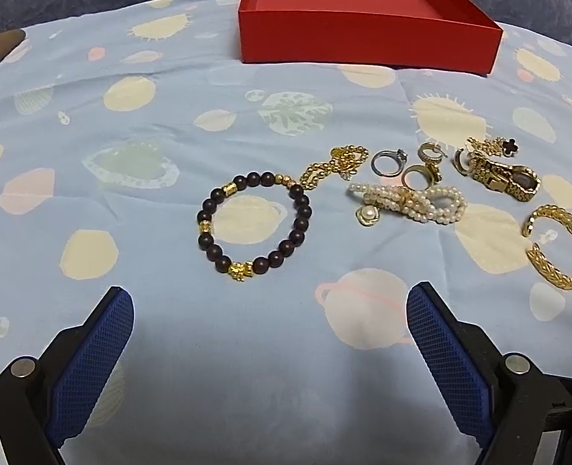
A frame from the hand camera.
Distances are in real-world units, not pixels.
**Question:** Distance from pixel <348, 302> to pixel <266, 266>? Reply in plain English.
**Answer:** Roughly 4.2 cm in a straight line.

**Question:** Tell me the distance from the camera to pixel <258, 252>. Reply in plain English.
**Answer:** 18.2 cm or so.

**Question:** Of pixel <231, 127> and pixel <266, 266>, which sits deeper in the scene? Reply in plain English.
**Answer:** That would be pixel <231, 127>.

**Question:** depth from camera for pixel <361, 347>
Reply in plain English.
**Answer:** Roughly 15.4 cm.

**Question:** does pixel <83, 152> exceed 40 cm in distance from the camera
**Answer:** no

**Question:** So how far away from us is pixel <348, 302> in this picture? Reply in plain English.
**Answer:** That's 16.7 cm.

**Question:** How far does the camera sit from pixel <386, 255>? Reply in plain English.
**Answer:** Depth: 18.2 cm.

